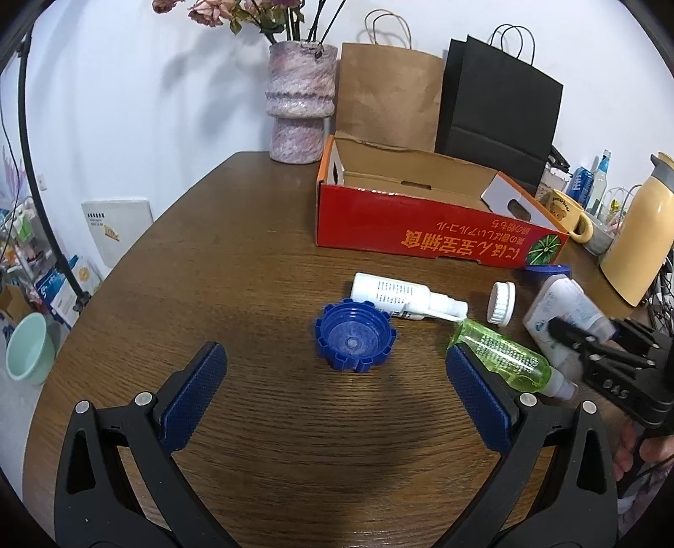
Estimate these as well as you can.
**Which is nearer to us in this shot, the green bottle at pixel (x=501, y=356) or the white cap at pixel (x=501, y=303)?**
green bottle

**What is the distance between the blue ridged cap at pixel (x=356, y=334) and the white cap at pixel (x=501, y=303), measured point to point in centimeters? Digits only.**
12.5

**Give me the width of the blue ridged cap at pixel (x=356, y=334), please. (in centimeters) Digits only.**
5.3

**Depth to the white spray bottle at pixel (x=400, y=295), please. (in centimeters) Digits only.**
18.7

